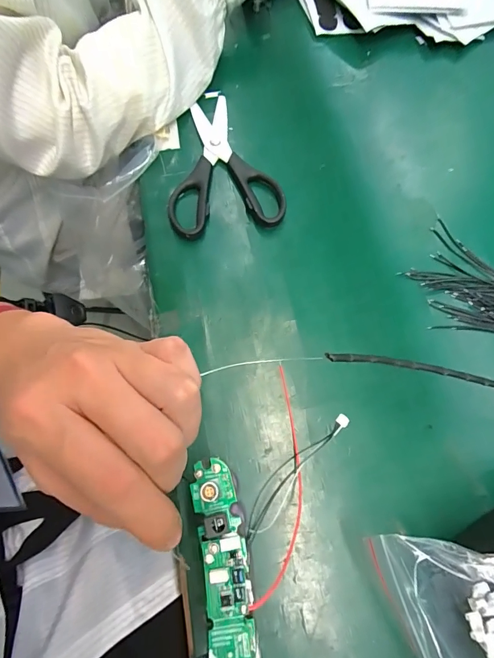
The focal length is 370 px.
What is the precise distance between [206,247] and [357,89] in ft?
0.909

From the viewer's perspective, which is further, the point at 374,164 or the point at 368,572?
the point at 374,164

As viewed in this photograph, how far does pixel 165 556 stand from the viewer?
0.372m

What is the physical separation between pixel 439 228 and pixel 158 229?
274mm

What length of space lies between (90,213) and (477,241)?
412 millimetres

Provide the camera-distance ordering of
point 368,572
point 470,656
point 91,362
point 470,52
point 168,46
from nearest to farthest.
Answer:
point 91,362, point 470,656, point 368,572, point 168,46, point 470,52

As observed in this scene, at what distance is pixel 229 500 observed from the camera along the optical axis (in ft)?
0.668

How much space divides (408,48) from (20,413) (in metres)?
0.564

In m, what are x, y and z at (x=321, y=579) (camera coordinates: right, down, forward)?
(0.051, 0.168, 0.262)

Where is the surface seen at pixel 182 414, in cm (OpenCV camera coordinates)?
(-2.6, 3.3, 15.1)

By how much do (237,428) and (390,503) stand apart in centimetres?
12.3

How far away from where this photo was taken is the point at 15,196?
1.703ft

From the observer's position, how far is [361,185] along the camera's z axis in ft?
1.224

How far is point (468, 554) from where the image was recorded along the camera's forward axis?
22.0 centimetres

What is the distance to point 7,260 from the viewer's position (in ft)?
2.035

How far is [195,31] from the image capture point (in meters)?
0.381

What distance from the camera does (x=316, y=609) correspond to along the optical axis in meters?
0.256

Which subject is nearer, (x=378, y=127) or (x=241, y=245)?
(x=241, y=245)

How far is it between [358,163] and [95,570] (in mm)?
477

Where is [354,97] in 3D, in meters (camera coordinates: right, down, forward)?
(0.125, -0.271, 0.418)

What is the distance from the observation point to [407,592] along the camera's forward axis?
225 millimetres

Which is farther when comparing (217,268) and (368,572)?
(217,268)

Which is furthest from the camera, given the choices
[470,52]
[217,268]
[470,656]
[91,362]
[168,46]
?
[470,52]
